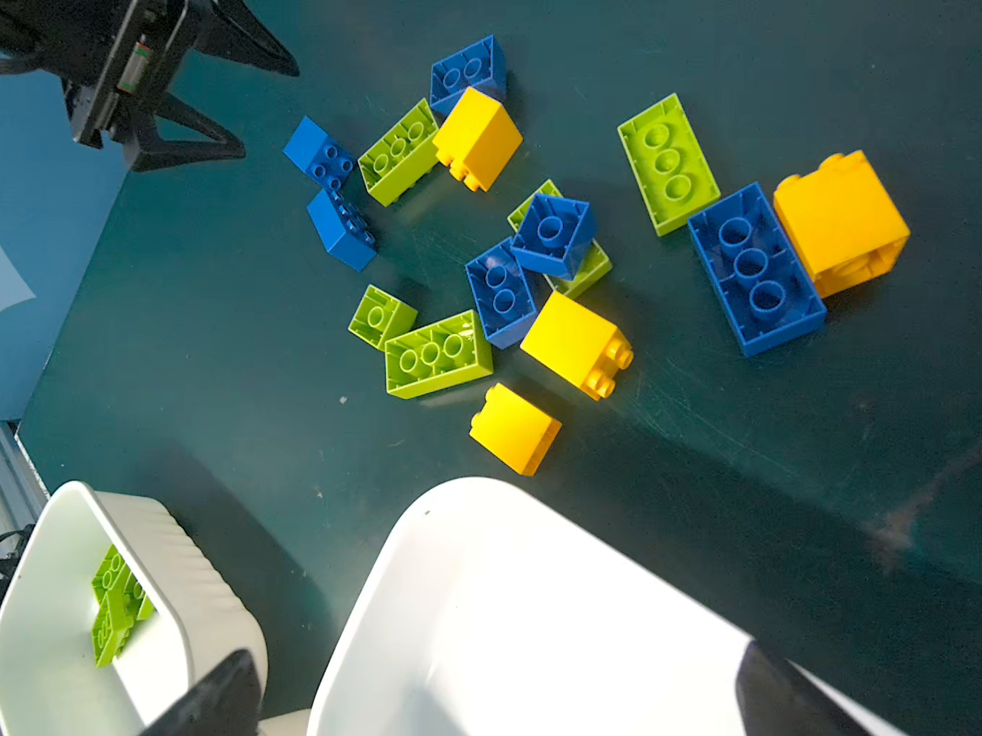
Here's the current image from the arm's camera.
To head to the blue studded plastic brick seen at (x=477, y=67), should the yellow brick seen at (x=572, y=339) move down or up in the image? Up
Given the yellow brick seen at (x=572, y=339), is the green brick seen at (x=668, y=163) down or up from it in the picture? Up
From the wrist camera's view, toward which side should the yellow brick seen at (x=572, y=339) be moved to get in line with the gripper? Left
